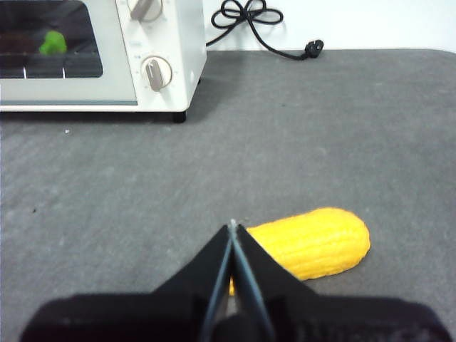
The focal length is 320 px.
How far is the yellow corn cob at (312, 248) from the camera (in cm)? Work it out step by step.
Physical size ≈ 4.5 cm
Opposite edges: (303, 214), (320, 276)
Apparent size = √((320 - 303)² + (276 - 214)²) = 64 px
Depth = focal length · physical size / apparent size = 320 · 4.5 / 64 = 22.5 cm
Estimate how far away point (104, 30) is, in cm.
36.1
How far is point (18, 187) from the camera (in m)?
0.335
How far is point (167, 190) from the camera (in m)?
0.330
